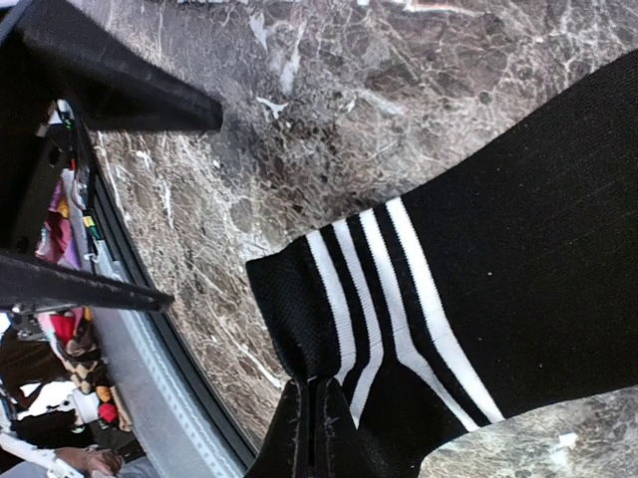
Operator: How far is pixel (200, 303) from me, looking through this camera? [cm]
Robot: 19.9
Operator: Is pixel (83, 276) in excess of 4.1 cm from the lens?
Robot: yes
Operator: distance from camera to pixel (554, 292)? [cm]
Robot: 6.8
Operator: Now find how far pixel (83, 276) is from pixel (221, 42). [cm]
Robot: 12.2
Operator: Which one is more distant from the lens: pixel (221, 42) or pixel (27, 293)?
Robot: pixel (221, 42)
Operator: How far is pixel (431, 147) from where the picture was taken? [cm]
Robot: 8.8
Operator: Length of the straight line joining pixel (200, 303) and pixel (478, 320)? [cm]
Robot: 16.2
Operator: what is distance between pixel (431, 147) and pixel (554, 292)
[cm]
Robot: 5.1
